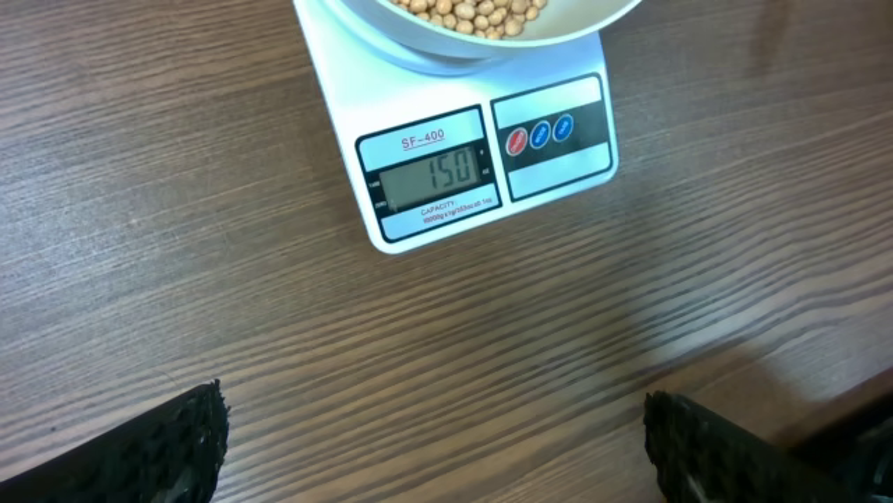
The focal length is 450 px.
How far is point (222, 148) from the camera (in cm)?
22.3
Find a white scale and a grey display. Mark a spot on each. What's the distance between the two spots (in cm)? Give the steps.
White scale: pixel (476, 139), depth ≈ 23.6 cm
Grey display: pixel (433, 176), depth ≈ 23.4 cm
Offset across the image ≈ 3.0 cm
Depth offset = 23.6 − 23.4 = 0.2 cm
Distance = √(offset across the image² + depth offset²) = √(3.0² + 0.2²) = 3.0 cm
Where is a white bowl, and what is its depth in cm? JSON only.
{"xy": [420, 32], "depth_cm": 15.1}
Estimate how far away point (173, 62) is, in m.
0.213
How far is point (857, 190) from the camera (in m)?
0.340
